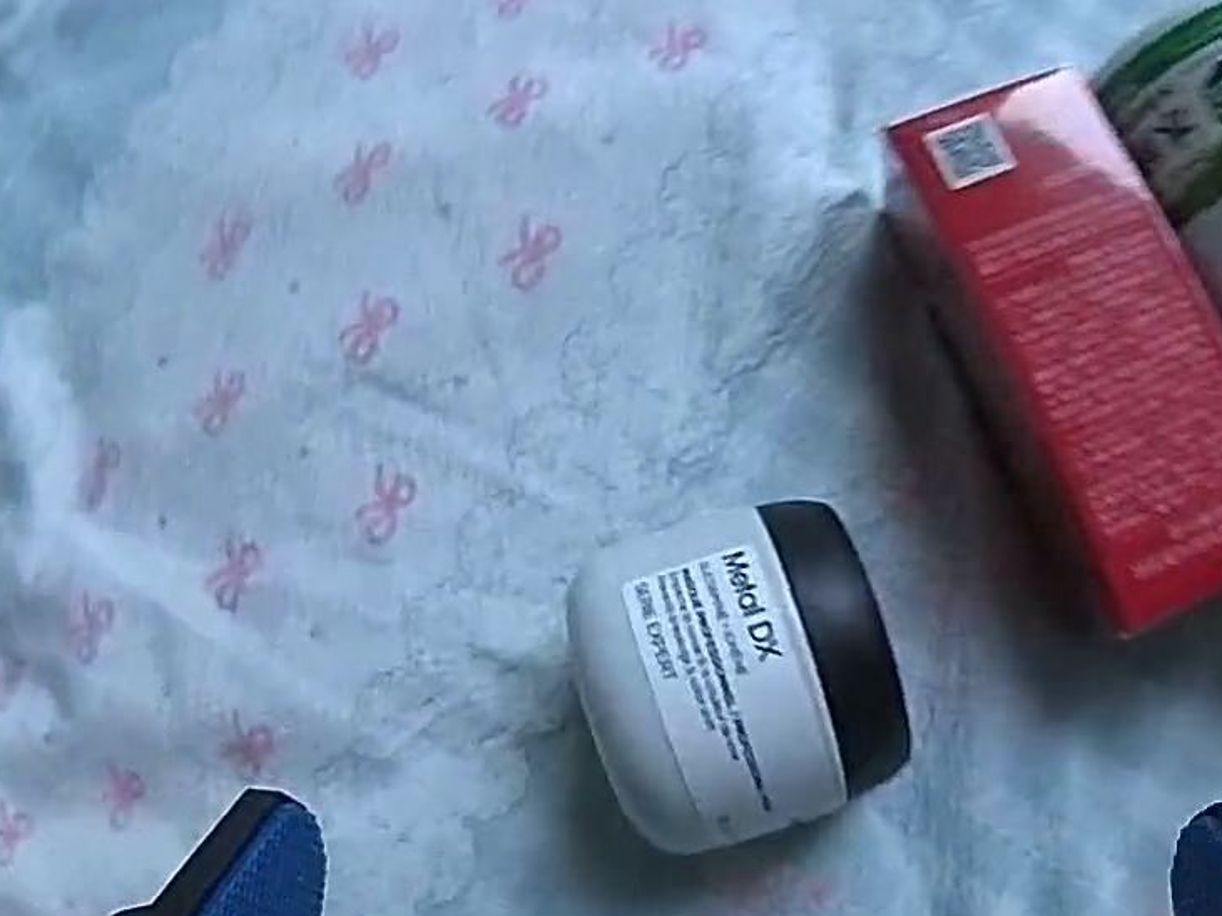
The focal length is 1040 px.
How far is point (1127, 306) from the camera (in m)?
0.177
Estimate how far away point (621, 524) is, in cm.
20.9
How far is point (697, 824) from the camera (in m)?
0.164
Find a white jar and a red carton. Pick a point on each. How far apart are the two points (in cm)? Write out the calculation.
White jar: at (738, 679), depth ≈ 15.5 cm
Red carton: at (1082, 325), depth ≈ 17.7 cm
Difference across the image ≈ 8.6 cm
Depth difference = 17.7 − 15.5 = 2.2 cm
Total distance = √(difference across the image² + depth difference²) = √(8.6² + 2.2²) = 8.9 cm
